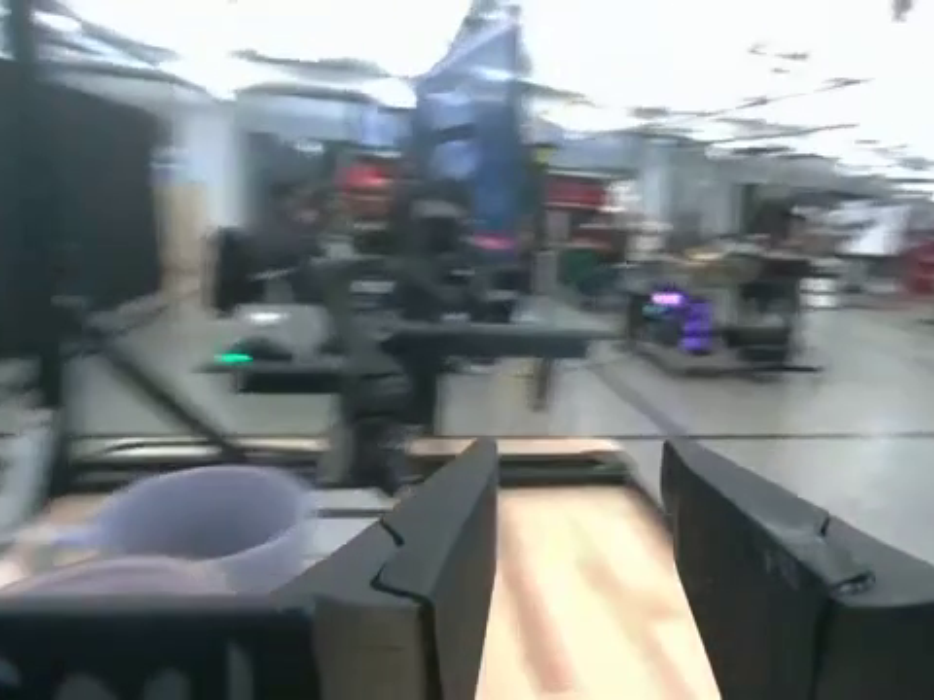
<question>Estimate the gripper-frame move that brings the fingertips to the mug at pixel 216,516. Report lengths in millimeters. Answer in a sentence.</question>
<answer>You'd move 159 mm to the left, 126 mm down and 163 mm forward.</answer>
